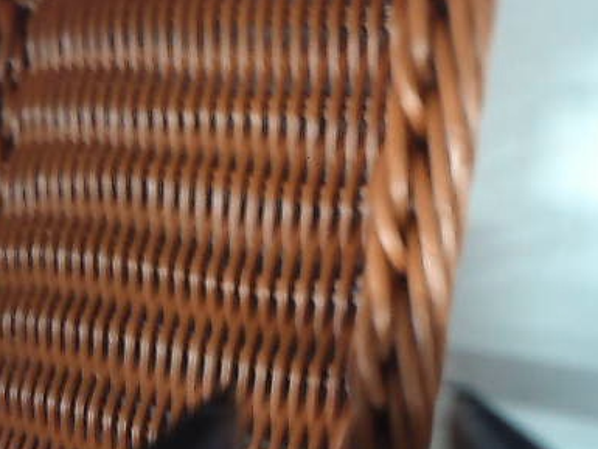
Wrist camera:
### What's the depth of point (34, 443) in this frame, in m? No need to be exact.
0.22

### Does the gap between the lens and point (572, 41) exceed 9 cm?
Yes

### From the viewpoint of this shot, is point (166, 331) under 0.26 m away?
Yes

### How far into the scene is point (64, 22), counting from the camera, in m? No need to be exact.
0.23

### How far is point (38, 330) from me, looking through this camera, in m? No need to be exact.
0.22

